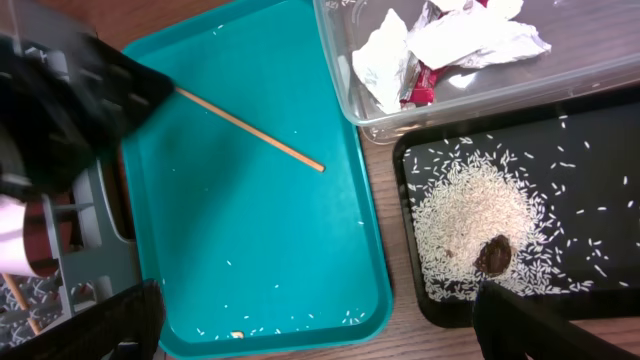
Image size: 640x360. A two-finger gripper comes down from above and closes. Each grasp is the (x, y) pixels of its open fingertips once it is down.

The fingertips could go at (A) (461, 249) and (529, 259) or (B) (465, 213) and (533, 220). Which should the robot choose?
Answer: A

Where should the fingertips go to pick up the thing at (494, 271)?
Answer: [[480, 239], [509, 276]]

